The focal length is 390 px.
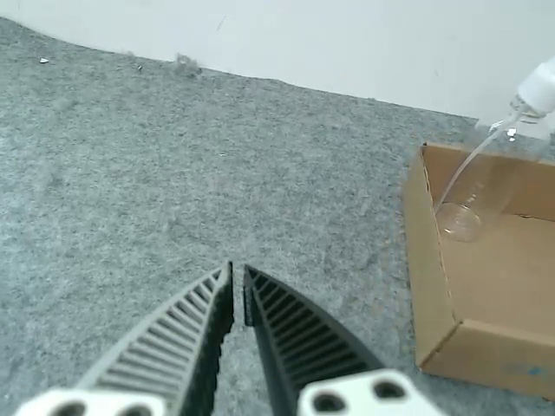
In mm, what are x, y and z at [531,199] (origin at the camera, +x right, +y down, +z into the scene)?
(218, -10, 336)

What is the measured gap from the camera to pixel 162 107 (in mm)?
386

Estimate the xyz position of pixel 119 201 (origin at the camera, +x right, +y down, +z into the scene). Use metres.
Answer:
(-0.120, -0.008, 0.300)

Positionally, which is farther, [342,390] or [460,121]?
[460,121]

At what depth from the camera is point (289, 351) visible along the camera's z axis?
91 millimetres

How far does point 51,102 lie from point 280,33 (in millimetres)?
243

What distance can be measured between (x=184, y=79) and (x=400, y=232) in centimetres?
27.7

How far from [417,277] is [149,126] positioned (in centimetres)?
26.9

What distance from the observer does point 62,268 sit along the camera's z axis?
9.69 inches

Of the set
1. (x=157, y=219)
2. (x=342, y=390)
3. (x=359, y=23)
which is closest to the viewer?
(x=342, y=390)

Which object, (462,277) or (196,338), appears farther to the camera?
(462,277)

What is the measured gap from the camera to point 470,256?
0.312 m

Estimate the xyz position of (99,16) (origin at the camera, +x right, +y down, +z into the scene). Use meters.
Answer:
(-0.203, -0.224, 0.448)

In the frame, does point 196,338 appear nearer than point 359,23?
Yes

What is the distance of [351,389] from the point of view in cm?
7.2

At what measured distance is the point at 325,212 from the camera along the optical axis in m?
0.315

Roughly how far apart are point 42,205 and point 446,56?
0.402 m

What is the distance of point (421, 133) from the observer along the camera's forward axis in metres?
0.405

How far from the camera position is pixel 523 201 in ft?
1.110

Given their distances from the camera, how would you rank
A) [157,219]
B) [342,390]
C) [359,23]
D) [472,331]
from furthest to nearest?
[359,23] → [157,219] → [472,331] → [342,390]

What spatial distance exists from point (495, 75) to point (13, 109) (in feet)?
1.567

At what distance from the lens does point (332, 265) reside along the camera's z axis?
0.288 metres

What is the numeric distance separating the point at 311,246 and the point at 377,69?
25.0 centimetres
